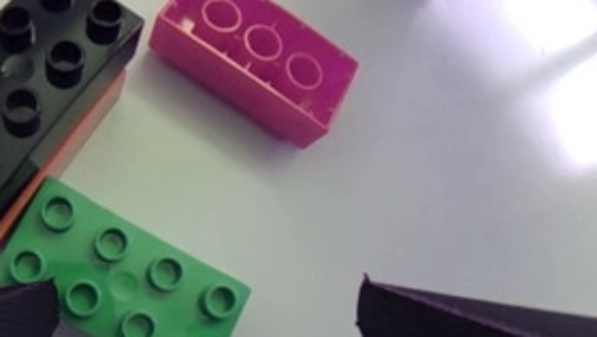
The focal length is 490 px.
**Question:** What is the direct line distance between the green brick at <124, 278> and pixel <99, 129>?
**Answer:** 2.0 in

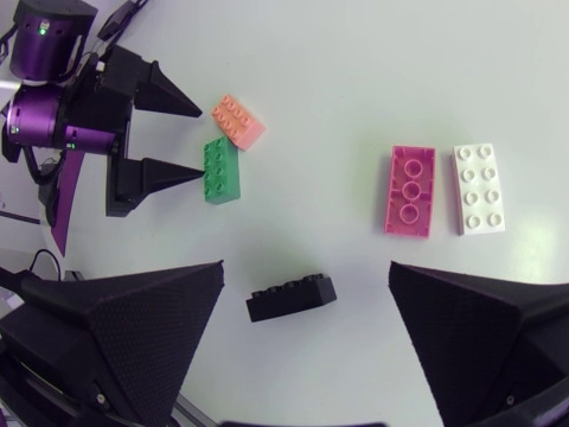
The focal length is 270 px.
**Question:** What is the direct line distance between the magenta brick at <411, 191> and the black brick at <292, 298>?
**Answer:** 4.5 in

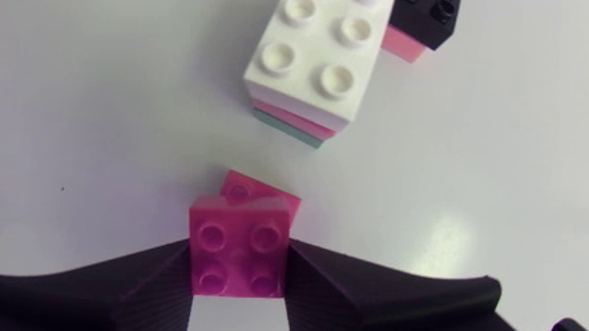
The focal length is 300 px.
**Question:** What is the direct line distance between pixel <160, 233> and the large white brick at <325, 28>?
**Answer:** 4.6 in

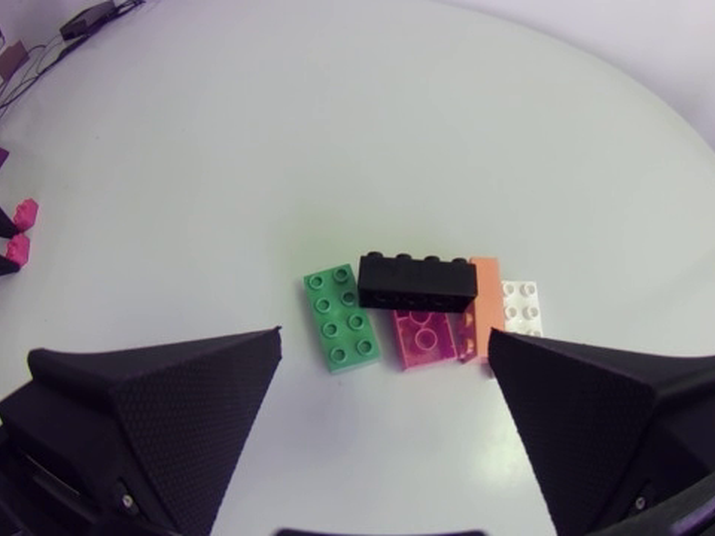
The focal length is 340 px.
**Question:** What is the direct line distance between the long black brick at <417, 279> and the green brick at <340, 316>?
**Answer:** 2.2 in

